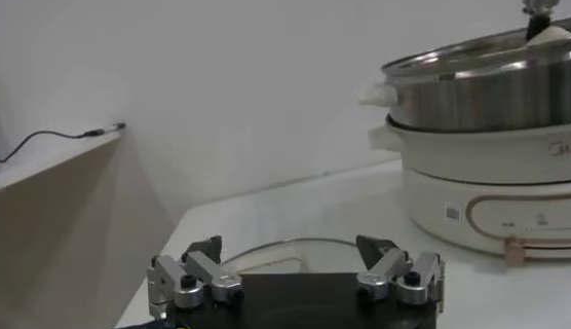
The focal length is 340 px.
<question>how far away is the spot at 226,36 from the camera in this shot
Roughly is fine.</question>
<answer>About 68 cm.</answer>
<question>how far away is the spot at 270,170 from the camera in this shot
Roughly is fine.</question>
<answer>About 76 cm.</answer>
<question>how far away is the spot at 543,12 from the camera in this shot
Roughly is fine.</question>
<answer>About 44 cm.</answer>
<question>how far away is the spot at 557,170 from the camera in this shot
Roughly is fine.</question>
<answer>About 32 cm.</answer>
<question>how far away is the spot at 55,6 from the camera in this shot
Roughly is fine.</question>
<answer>About 66 cm.</answer>
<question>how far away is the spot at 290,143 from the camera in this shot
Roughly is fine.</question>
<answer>About 74 cm.</answer>
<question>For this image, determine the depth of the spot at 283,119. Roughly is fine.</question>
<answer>About 73 cm.</answer>
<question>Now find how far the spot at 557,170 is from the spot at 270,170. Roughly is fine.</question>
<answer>About 52 cm.</answer>
